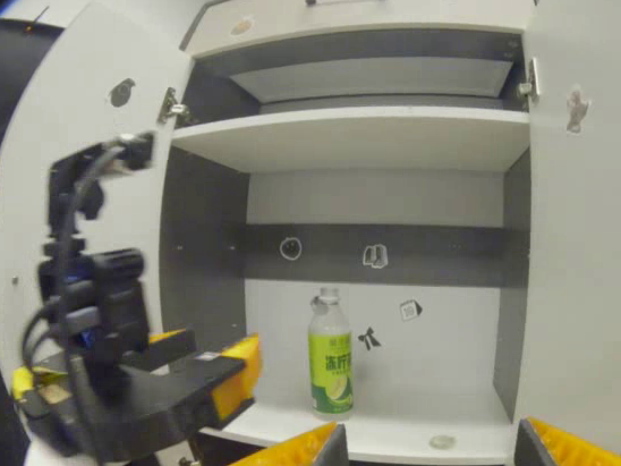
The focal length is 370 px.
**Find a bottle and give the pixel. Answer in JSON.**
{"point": [331, 355]}

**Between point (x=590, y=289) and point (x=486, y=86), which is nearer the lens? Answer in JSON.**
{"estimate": "point (x=590, y=289)"}

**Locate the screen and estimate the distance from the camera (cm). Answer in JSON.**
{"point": null, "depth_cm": null}

